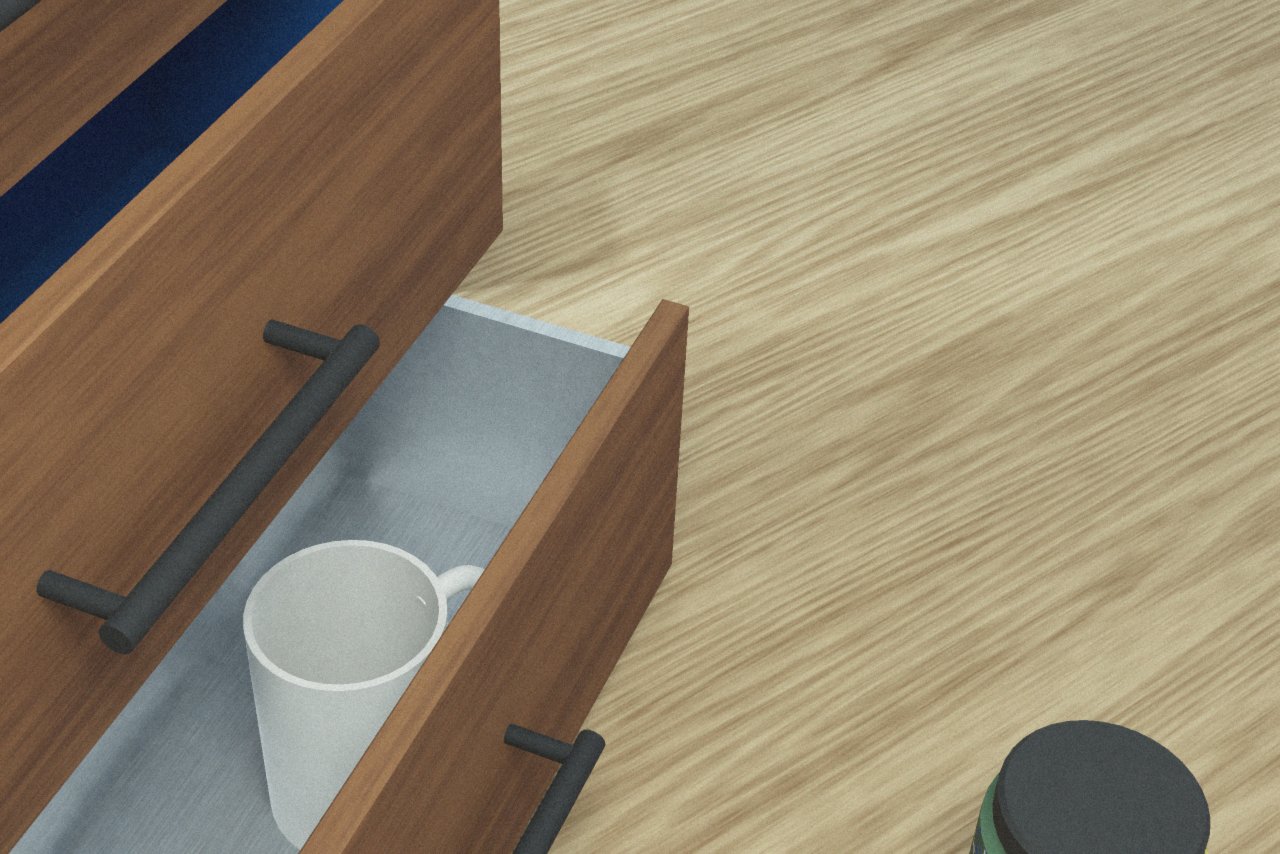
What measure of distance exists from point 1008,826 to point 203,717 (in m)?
0.354

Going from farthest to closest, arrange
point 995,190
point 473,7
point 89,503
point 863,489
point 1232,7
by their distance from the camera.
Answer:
point 1232,7 > point 995,190 > point 863,489 > point 473,7 > point 89,503

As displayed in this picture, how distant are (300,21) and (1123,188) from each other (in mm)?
573

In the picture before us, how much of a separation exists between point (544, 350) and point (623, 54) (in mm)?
465

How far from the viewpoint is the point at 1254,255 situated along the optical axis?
1102 millimetres

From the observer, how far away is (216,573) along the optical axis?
2.109 feet

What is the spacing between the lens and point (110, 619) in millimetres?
528

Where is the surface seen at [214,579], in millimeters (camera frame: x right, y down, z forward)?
(-143, 51, 643)

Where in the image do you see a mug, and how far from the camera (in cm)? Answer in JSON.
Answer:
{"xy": [336, 640], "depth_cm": 77.8}

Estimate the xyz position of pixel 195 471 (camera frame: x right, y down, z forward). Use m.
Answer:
(-0.141, 0.014, 0.608)

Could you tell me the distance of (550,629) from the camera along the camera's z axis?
73.2 cm

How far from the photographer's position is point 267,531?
855 mm

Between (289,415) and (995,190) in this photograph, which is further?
(995,190)

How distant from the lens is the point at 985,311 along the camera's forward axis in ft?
3.460

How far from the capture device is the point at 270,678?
2.294ft

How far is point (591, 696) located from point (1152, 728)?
247mm

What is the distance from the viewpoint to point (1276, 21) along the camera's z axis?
1298 mm
